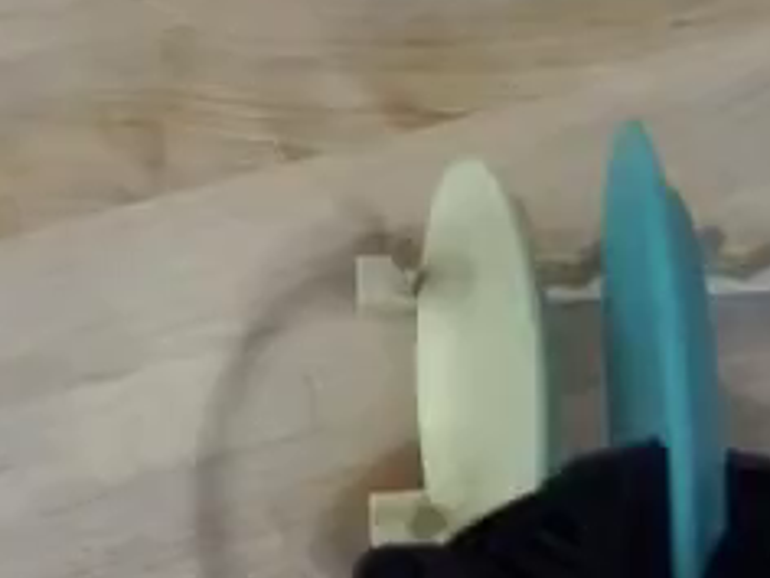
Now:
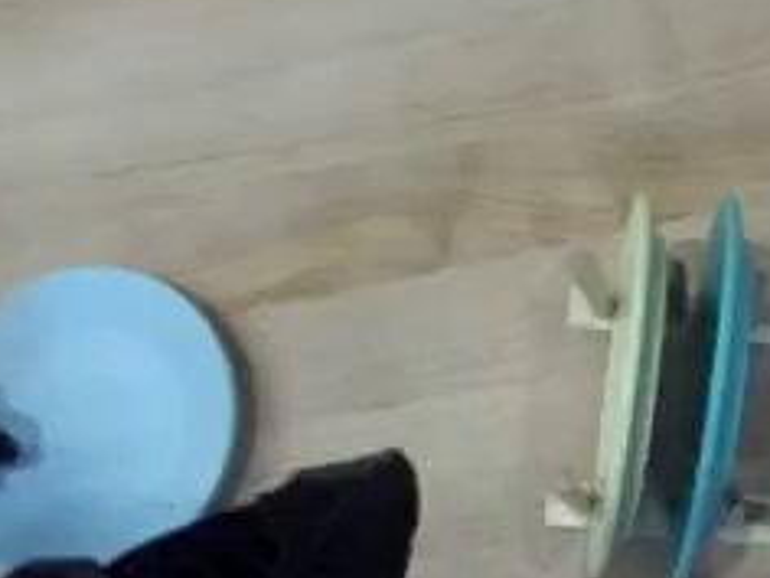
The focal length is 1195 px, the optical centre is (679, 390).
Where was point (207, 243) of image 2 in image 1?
out of view
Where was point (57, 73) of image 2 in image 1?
out of view
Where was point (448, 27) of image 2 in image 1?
out of view
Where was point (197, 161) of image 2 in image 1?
out of view
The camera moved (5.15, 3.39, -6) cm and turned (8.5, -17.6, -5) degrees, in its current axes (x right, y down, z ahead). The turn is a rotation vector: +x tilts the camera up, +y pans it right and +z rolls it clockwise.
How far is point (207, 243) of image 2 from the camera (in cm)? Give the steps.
In image 1: out of view, so can't triangulate
Depth by eye ≈ 44.0 cm
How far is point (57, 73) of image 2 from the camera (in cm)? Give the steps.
In image 1: out of view, so can't triangulate
Depth by eye ≈ 45.7 cm
